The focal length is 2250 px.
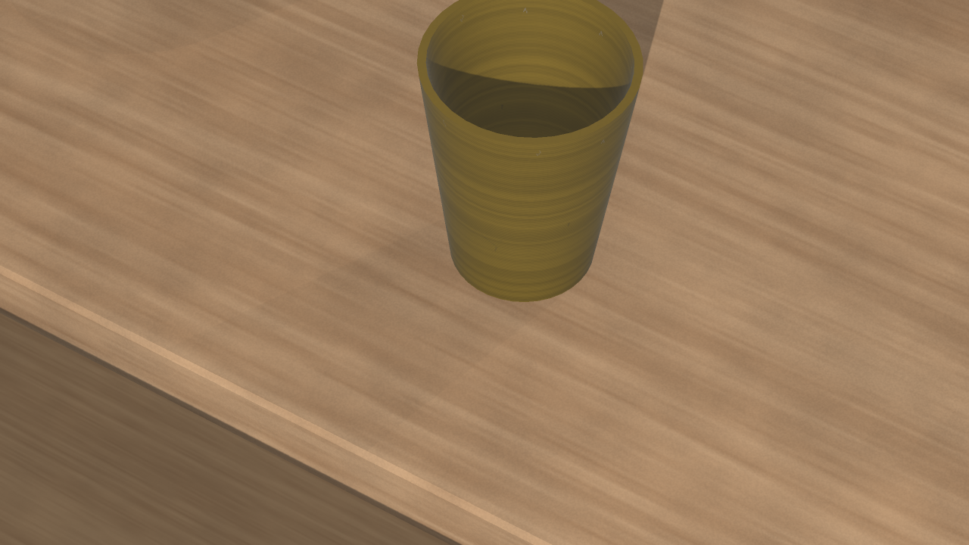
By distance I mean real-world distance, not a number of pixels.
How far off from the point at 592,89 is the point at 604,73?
0.01 m

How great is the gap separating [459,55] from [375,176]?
0.08m

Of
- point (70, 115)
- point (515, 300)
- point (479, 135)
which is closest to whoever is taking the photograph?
point (479, 135)

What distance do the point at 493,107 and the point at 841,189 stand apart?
139mm

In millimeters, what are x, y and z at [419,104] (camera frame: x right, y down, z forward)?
(-25, -65, 868)

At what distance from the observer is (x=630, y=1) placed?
0.91 m

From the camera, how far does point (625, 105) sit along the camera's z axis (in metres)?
0.74

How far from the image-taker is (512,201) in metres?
0.75

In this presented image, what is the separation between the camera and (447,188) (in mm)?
772

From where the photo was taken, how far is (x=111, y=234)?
0.82 meters

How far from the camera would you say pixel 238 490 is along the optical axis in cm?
147.9

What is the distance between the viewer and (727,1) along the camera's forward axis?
2.979ft

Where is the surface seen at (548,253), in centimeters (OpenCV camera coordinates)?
(2.2, -0.7, 78.2)

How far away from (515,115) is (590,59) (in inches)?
1.64

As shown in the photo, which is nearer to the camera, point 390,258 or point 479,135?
point 479,135

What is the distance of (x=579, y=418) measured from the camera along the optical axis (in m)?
0.77

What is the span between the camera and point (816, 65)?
0.89 metres

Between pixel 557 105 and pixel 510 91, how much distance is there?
0.02 m

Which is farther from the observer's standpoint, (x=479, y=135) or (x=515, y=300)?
(x=515, y=300)

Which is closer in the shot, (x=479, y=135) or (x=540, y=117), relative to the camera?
(x=479, y=135)

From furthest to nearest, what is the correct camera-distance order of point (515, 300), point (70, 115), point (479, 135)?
point (70, 115)
point (515, 300)
point (479, 135)

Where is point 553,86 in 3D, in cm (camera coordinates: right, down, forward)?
(2.5, -6.6, 79.9)

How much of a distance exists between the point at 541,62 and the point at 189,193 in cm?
14.4
